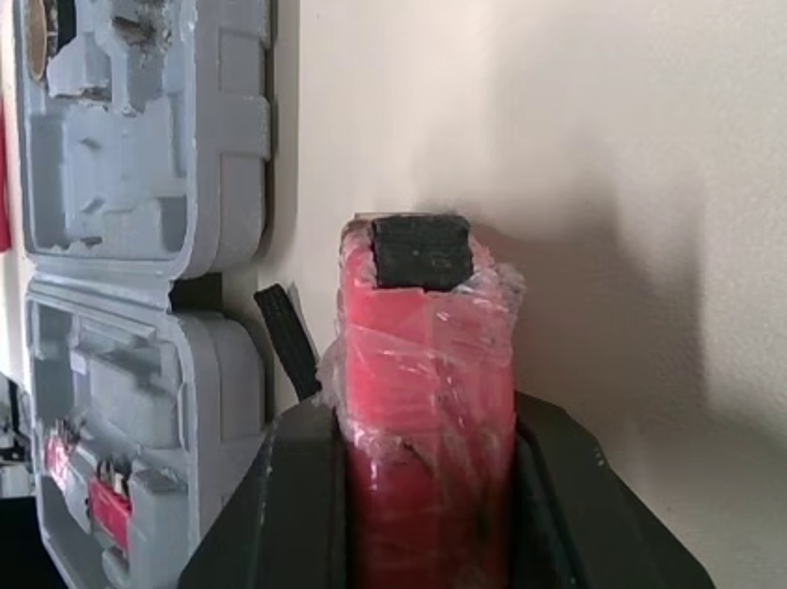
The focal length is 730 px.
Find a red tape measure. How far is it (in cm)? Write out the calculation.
Location: (424, 457)
Edge pixels: (347, 446), (511, 455)
Size in pixels = √((511 − 347)² + (455 − 446)²) = 164 px
Real size ≈ 1.7 cm
Distance = focal length × real size / size in pixels = 730 × 1.7 / 164 = 7.6 cm
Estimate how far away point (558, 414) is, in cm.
8.7
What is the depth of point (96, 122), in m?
0.27
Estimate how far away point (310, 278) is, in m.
0.15
